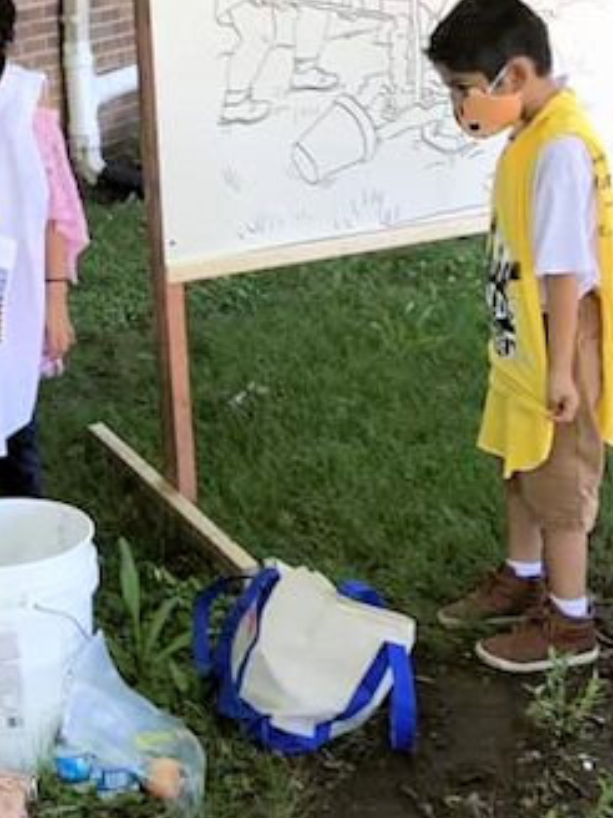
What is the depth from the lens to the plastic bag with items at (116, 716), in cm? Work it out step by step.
Opposite edges: (100, 632), (100, 794)
Actual span across the line of sight ≈ 30.6 cm
Span in pixels = 794 - 632 = 162 px
Focal length ≈ 1530 px
Distance = focal length × actual span / span in pixels = 1530 × 30.6 / 162 = 289.0 cm
